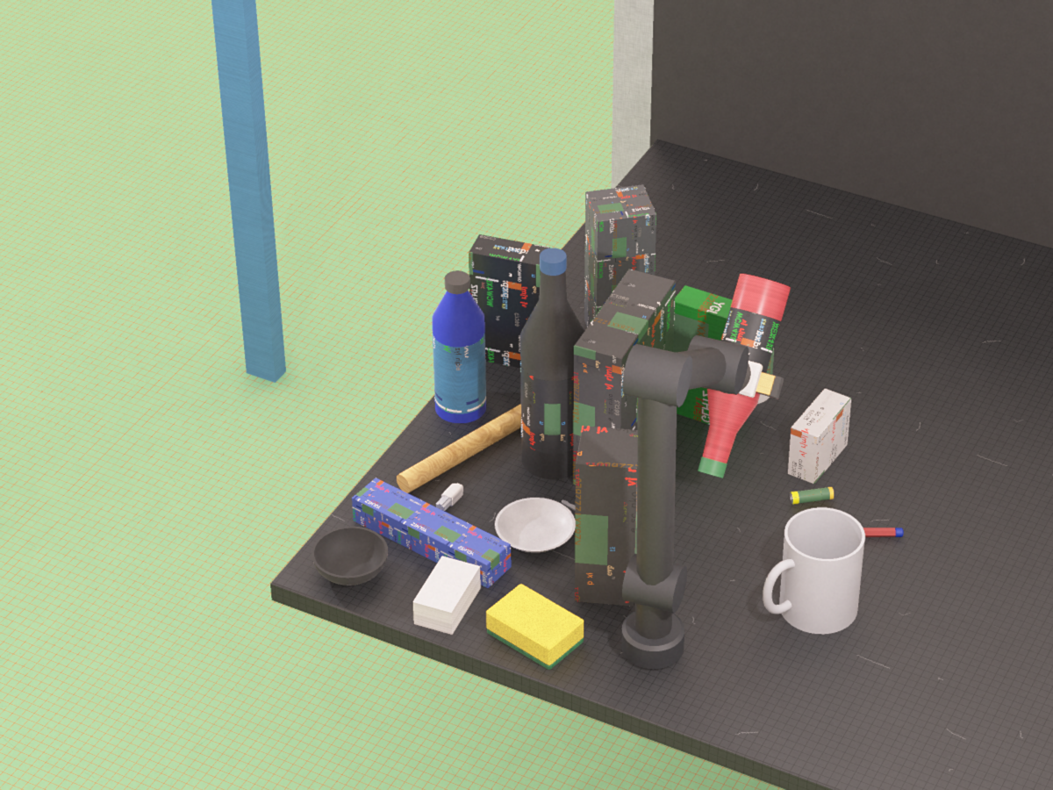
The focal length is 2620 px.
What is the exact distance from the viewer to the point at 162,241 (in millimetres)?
4950

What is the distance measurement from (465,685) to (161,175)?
5.029 ft

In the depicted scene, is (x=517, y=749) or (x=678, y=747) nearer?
(x=678, y=747)

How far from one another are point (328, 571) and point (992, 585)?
756mm

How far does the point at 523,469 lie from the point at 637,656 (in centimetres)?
36.1

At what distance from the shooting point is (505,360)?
129.71 inches

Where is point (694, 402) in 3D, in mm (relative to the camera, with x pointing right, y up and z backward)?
(205, -9, -3196)

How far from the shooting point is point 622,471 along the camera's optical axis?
283.3 cm

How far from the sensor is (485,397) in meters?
3.22

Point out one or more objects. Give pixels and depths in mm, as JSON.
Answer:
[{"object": "bottle", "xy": [459, 353], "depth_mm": 3143}]

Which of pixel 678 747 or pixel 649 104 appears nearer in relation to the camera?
pixel 678 747

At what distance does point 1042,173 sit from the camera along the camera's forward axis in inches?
134.96

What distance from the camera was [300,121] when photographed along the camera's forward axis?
5271mm

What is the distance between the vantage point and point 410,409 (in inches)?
179.33

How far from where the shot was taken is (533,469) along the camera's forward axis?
10.264ft

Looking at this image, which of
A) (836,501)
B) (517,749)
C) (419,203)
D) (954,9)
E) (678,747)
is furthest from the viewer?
(419,203)

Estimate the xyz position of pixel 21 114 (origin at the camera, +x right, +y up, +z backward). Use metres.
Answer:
(-1.020, 0.566, -5.298)

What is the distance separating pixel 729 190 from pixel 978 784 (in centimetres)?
111.3
